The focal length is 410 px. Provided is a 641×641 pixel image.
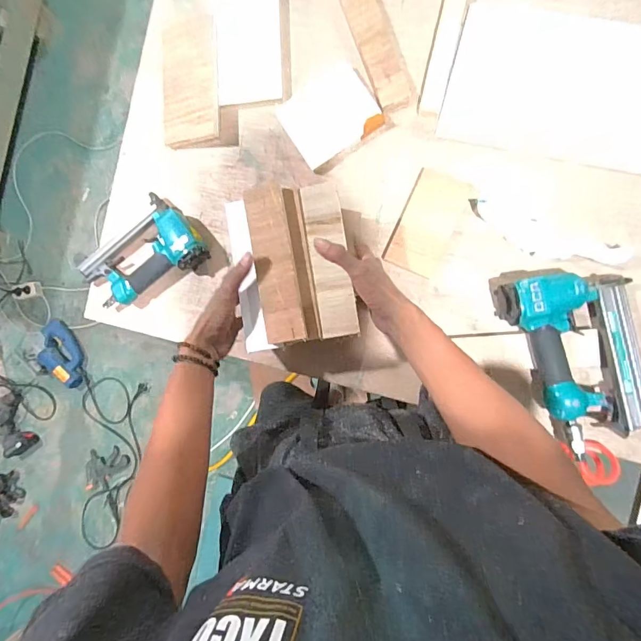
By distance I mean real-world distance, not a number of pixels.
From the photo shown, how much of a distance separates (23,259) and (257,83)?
1.75 meters

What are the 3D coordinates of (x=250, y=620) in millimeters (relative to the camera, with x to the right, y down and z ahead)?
(-38, 164, 222)

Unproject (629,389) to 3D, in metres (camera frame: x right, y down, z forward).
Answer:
(0.417, 0.093, 0.549)

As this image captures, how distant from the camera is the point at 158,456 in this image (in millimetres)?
433

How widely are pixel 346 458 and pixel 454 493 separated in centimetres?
11.9

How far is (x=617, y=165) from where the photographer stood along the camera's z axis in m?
0.59

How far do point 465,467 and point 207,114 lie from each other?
2.073 feet

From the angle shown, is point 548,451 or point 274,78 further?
point 274,78

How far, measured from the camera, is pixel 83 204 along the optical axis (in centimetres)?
179.9

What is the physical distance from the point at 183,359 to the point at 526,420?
0.38 m

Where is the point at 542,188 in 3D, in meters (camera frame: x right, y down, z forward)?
(0.323, -0.193, 0.592)

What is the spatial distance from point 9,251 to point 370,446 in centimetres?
206.8

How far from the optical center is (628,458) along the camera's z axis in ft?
1.92

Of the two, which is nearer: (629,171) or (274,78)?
(629,171)

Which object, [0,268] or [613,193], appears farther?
[0,268]

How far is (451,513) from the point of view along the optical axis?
1.023 feet

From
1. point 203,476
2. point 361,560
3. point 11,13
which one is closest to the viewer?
point 361,560

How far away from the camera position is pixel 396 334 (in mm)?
488

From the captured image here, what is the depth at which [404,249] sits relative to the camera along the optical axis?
2.058 ft

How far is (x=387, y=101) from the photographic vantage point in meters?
0.63

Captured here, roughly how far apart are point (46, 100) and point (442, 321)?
2.18 meters

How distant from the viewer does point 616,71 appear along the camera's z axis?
1.981 ft

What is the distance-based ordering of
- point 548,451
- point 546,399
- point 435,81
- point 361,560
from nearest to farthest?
point 361,560, point 548,451, point 546,399, point 435,81
